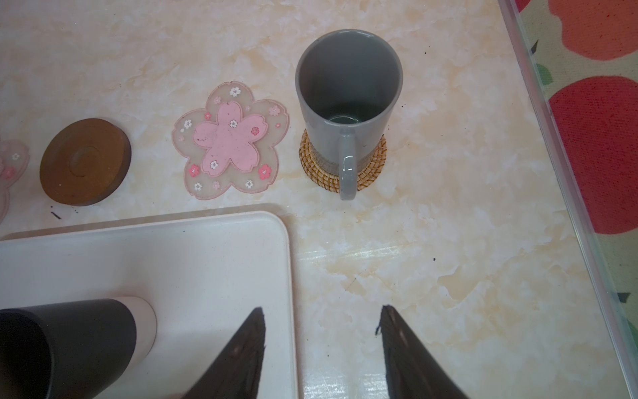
### Quick sanity check: the spot at [154, 319] more than 16 in out from the camera?
no

### Assess if the spot at [238, 99] is at a larger distance from the camera than the spot at [470, 344].
yes

### I want to know how far the spot at [154, 319] is from the spot at [470, 344].
13.1 in

### which of the spot at [393, 34] and the spot at [575, 312] does the camera see from farther away
the spot at [393, 34]

### i need the depth for the spot at [516, 212]
9.9 in

### The spot at [288, 181] closer than 20 in to the lens?
yes

### Estimate how far the spot at [238, 99] lies from the spot at [516, 212] in the physical scene.
14.4 in

